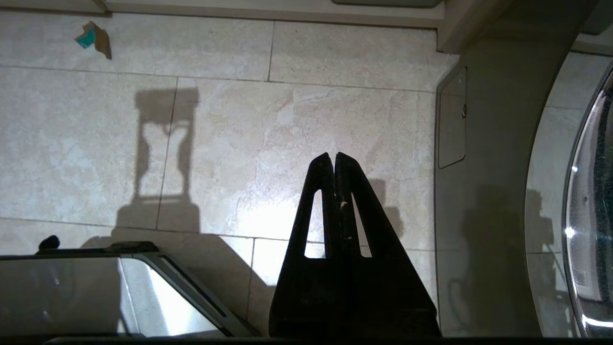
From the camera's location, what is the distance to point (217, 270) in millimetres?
601

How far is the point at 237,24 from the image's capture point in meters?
0.675

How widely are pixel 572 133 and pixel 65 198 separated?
817 mm

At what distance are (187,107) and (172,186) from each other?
168 millimetres

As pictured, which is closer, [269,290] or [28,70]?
[269,290]

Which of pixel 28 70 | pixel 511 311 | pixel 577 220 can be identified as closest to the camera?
pixel 577 220

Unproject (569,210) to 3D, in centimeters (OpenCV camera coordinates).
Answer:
(23.0, 3.4, 27.1)

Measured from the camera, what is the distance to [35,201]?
626 mm

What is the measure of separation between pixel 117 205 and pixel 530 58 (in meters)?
0.723

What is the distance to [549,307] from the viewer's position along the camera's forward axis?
29.4cm

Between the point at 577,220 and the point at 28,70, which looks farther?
the point at 28,70

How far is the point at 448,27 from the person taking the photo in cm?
60.3

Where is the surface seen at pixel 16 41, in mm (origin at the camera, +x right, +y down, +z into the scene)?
(-643, -285, 676)

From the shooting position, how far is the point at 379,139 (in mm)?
633

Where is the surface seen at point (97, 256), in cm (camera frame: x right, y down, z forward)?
(-25.4, 10.3, 36.9)

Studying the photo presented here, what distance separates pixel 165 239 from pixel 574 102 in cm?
65.2

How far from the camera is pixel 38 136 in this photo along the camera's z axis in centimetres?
64.6

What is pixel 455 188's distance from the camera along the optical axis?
0.512m

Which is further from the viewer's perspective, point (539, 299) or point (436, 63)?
point (436, 63)

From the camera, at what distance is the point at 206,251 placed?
0.607m

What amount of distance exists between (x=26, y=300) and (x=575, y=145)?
0.602 meters

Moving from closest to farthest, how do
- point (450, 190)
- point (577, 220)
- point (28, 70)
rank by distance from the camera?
point (577, 220)
point (450, 190)
point (28, 70)

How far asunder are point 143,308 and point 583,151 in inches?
18.82
